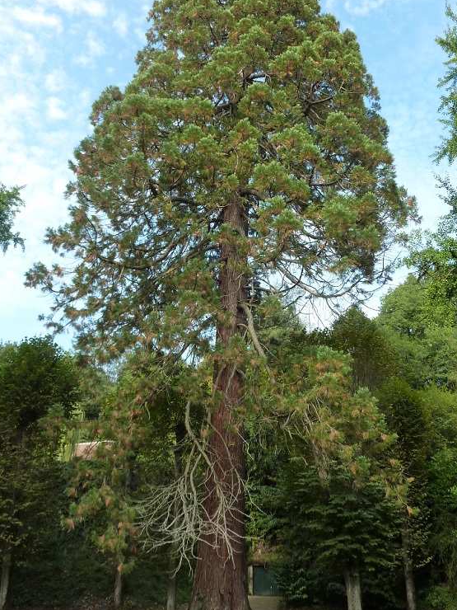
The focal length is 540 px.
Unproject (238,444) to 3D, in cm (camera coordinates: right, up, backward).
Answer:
(18, -258, -994)

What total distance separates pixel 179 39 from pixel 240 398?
8.39 metres

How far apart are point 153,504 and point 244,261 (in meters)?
4.64

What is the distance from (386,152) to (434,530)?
12.5 metres

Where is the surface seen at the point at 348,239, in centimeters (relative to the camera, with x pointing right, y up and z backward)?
(209, 114, -933)

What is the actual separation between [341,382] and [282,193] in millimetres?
3485

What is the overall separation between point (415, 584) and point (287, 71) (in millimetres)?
16314

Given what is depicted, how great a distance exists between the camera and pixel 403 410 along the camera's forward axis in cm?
1677

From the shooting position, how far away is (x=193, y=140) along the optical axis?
966 cm

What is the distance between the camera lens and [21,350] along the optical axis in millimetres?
17096

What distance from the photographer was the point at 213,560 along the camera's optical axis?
31.5ft

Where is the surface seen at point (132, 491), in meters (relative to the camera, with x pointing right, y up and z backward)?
(-3.09, -5.98, -17.20)

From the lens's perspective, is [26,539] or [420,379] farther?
[420,379]

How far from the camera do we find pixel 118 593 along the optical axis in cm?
1799

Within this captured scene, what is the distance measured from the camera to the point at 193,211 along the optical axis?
11.0 metres

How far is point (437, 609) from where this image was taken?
55.3 ft

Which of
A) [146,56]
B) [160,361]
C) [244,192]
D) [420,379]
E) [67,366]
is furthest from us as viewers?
[420,379]

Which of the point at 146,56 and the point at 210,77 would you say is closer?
the point at 210,77

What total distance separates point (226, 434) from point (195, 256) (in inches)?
149

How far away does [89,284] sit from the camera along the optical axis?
407 inches

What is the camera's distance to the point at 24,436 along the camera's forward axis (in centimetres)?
1616

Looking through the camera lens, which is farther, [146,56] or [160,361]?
[146,56]

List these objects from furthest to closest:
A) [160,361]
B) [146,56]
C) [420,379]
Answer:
[420,379] → [146,56] → [160,361]
